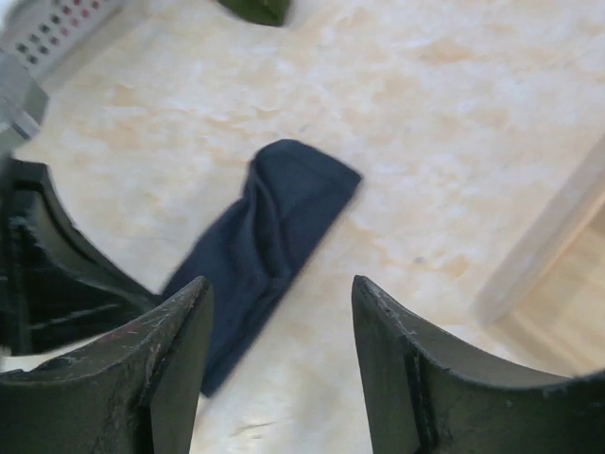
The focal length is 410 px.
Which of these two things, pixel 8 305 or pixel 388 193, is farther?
pixel 388 193

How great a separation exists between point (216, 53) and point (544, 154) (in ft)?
1.047

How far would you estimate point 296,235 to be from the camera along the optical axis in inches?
12.41

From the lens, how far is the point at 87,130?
0.395m

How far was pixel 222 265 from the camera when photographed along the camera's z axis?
301 millimetres

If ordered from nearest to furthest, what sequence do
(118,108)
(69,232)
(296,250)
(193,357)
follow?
(193,357)
(69,232)
(296,250)
(118,108)

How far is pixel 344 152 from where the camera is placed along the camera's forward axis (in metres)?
0.355

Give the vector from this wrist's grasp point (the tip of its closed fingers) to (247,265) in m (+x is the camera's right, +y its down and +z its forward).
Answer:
(-0.033, 0.006, 0.149)

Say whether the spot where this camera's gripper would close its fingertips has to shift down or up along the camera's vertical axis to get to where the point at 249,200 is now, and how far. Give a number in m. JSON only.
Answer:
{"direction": "up", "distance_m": 0.042}

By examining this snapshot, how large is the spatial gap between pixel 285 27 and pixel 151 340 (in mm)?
403

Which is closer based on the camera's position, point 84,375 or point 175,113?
point 84,375

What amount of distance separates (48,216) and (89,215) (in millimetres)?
169

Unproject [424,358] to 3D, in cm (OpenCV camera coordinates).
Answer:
(2.3, 2.5, 7.8)

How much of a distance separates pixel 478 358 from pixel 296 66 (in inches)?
14.48

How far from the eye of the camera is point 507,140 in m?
0.344

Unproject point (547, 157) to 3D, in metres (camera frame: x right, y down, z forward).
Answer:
(0.199, -0.056, 0.335)

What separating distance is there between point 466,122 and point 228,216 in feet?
0.716

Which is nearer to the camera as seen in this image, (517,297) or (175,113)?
(517,297)

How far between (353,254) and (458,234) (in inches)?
3.27

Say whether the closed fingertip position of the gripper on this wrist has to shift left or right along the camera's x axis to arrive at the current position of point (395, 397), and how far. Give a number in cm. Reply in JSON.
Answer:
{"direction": "right", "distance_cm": 2.8}

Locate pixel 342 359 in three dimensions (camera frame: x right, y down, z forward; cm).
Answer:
(2.8, 9.4, 29.1)

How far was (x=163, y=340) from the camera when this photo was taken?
89 millimetres

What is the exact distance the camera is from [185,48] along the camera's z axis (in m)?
0.422

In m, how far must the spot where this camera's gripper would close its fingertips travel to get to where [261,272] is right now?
0.146

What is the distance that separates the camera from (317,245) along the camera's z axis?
0.318 metres

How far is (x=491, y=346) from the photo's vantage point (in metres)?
0.284

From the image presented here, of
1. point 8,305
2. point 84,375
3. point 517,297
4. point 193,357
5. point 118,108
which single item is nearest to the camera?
point 84,375
